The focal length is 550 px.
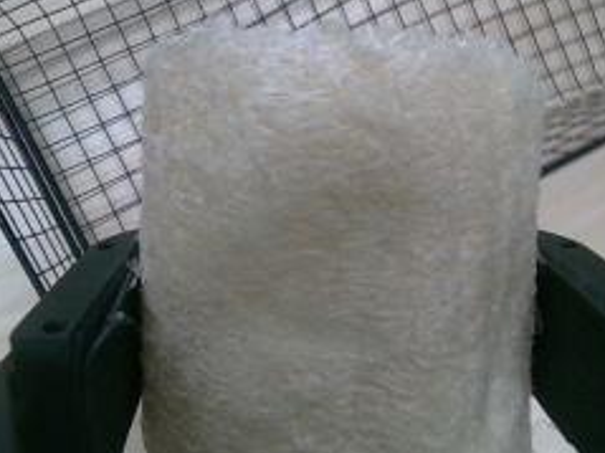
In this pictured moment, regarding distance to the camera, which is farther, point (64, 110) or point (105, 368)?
point (64, 110)

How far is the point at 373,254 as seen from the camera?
0.068 m

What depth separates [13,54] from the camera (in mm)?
235

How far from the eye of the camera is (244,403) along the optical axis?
72mm

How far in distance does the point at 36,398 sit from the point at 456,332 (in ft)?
0.172

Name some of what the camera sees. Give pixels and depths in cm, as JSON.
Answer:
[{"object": "loofah", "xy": [337, 279], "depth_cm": 6.9}]

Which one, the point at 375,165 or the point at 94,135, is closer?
the point at 375,165

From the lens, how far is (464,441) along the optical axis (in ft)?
0.241

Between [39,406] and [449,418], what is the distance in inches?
2.02

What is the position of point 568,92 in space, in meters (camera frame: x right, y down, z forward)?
(0.143, -0.072, 0.302)

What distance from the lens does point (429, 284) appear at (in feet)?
0.227

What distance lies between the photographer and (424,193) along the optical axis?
67 millimetres

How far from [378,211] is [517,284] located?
2.6cm

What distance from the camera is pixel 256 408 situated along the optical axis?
7.1 cm

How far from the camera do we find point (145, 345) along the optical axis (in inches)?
3.15

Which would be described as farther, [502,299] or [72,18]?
[72,18]

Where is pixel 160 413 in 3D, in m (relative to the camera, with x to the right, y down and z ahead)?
(-0.021, 0.027, 0.078)

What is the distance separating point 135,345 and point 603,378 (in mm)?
64
